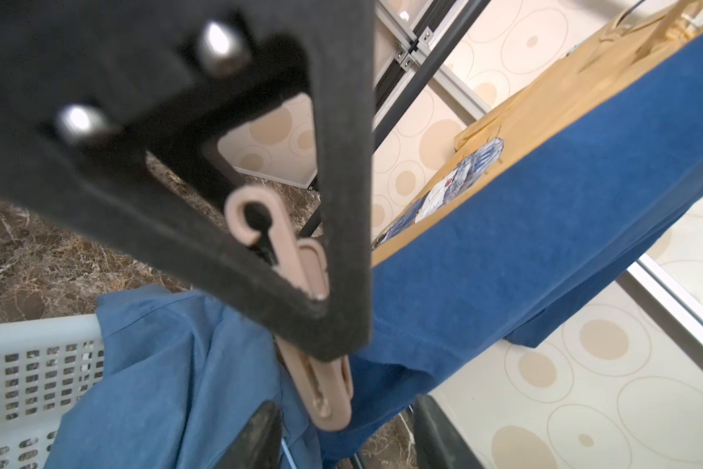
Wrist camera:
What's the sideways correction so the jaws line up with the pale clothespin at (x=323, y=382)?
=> 0.007 m to the left
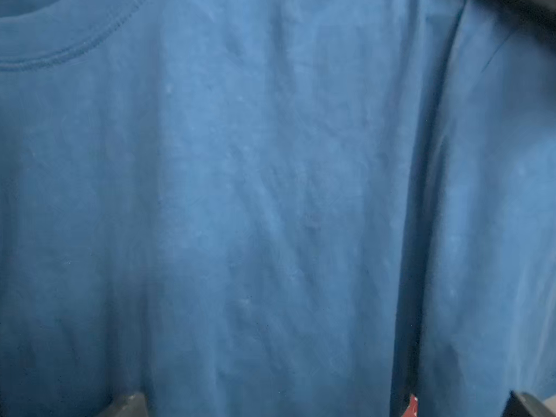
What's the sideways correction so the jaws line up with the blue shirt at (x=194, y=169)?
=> 0.044 m to the left
